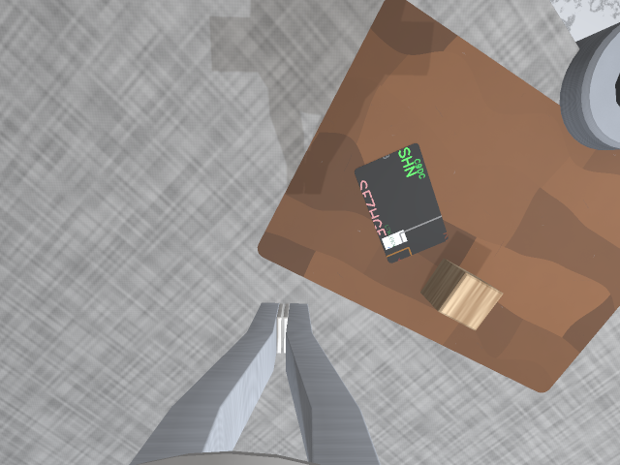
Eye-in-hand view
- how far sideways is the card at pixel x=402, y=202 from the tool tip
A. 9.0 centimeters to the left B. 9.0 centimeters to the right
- B.
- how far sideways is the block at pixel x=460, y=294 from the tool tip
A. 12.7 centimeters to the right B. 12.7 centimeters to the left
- A.
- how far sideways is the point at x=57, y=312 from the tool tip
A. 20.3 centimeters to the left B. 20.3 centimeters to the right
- A.
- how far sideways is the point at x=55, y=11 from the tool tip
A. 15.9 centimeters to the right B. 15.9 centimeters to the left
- B.
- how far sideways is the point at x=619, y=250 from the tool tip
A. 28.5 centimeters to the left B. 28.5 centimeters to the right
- B.
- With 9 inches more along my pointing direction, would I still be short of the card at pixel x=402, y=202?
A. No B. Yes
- A.
